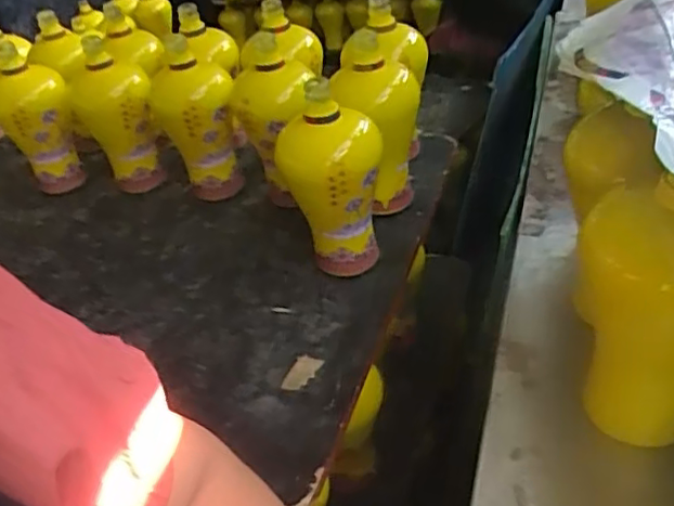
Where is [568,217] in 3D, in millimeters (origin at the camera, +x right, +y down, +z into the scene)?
(220, -34, 666)

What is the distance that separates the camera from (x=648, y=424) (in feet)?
1.45

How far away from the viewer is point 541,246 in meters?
0.64

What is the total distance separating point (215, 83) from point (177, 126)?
0.07 metres

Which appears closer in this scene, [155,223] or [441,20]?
[155,223]

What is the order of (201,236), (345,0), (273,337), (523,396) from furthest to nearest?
1. (345,0)
2. (201,236)
3. (273,337)
4. (523,396)

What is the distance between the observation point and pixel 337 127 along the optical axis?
2.104 ft

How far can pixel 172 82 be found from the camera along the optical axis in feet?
2.58

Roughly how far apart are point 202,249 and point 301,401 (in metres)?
0.26

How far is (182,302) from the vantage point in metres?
0.75

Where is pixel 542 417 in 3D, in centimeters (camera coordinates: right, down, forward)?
(14.2, 11.4, 48.1)

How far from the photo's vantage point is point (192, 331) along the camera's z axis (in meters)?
0.73

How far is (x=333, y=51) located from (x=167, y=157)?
0.95 metres

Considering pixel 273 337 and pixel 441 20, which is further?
pixel 441 20

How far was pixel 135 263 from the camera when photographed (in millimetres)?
818

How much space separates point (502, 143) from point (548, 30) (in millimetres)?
423

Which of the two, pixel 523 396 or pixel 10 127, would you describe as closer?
pixel 523 396

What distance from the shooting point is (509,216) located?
2.086ft

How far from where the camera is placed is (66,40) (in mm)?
892

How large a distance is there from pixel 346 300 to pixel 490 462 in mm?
286

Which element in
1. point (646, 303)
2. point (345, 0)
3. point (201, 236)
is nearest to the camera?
point (646, 303)

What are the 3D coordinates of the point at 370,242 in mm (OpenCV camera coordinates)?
(35, -11, 736)

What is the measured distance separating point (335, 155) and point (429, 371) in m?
0.41
